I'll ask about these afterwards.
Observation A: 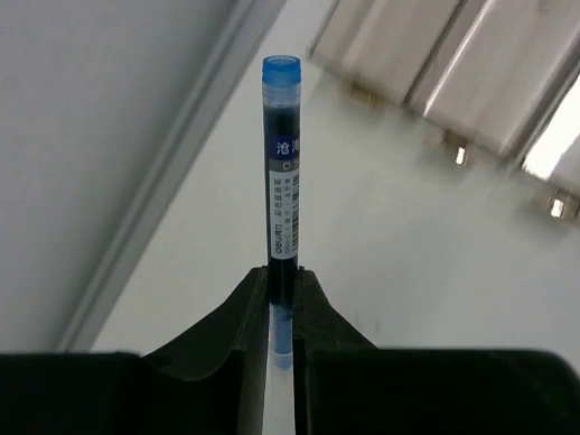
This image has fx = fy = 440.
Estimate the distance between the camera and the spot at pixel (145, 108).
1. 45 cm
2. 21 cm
1
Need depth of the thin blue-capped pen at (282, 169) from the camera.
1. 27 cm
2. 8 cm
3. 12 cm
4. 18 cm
3
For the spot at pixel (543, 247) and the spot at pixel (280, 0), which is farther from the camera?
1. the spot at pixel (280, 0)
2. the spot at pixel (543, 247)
1
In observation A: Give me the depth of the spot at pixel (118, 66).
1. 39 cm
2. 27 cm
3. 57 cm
1
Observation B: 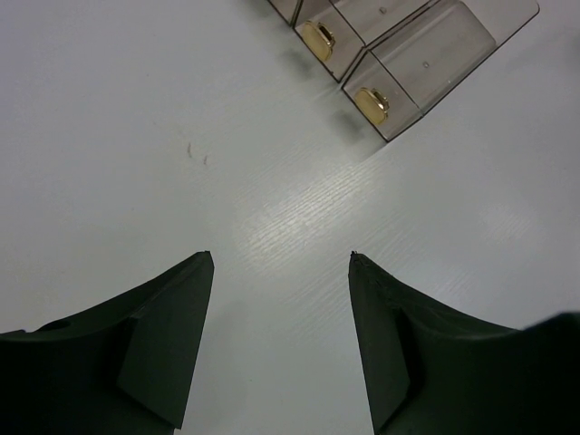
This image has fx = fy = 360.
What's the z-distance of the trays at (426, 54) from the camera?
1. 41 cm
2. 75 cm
1
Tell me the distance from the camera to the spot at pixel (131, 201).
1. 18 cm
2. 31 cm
2
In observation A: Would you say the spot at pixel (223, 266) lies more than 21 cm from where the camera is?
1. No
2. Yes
2
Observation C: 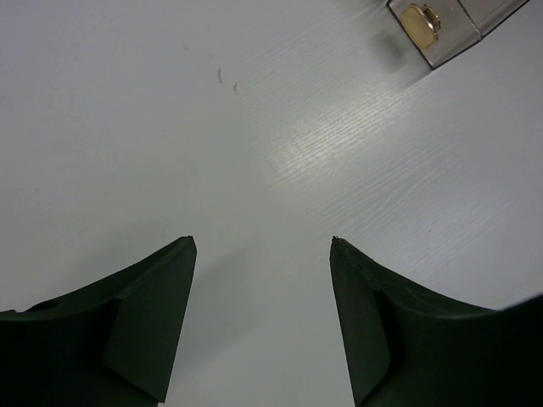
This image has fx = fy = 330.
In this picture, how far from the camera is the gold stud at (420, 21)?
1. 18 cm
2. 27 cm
2
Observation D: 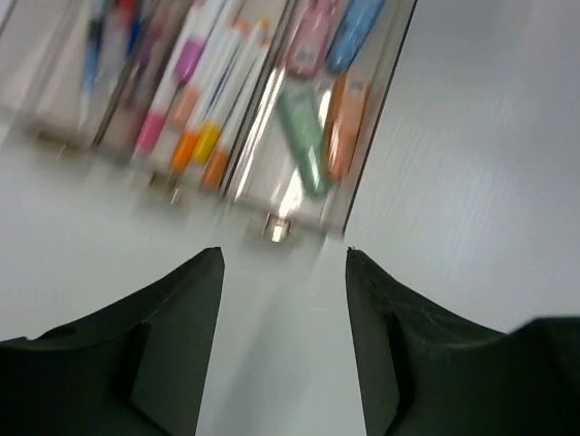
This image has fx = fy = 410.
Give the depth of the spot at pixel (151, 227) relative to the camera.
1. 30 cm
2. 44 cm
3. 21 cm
1
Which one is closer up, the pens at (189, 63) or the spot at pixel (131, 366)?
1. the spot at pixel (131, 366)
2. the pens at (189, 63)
1
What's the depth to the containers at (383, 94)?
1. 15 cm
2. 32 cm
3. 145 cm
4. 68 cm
2
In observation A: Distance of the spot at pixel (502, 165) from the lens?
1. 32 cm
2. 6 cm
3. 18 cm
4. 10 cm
1
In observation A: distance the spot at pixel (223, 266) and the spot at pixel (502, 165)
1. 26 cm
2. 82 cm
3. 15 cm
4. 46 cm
1
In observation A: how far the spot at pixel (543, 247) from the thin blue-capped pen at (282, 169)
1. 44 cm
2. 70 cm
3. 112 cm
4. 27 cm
4
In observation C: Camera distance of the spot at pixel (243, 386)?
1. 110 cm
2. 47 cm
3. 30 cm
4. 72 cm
3
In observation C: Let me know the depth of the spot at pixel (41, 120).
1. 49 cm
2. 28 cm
2
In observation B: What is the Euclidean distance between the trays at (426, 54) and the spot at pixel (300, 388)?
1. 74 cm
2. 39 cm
2
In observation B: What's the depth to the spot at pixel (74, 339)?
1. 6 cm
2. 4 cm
1
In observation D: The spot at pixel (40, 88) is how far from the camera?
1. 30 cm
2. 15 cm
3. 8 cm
1
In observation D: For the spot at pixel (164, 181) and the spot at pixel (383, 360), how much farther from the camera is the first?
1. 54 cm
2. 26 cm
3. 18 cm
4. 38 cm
3
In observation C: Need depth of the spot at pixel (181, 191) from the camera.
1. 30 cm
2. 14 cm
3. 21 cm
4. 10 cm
1
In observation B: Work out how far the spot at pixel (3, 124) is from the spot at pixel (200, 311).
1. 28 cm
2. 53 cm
1
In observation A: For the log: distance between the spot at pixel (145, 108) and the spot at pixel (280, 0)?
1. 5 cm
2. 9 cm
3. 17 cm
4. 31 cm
3
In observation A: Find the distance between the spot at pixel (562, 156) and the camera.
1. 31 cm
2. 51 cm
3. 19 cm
1
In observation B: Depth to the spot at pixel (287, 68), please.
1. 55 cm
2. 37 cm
2
